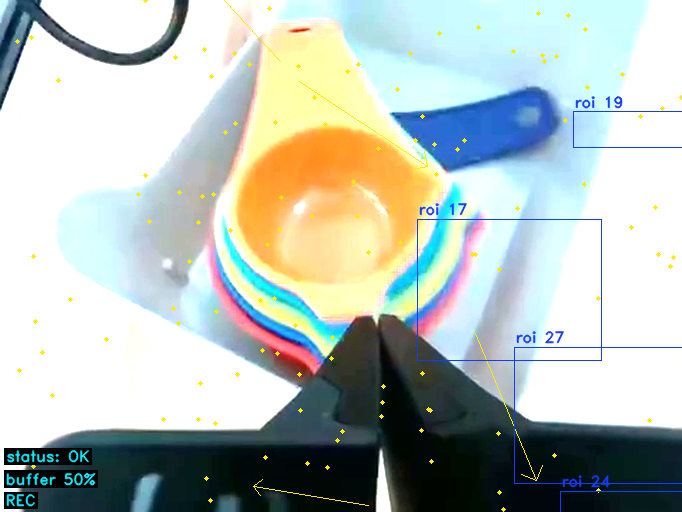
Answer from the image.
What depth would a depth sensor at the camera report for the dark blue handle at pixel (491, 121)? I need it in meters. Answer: Approx. 0.226 meters.
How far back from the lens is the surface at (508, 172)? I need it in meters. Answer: Approx. 0.224 meters.
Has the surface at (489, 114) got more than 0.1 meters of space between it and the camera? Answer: Yes.
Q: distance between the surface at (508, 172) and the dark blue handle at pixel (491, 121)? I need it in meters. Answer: Approx. 0.026 meters.
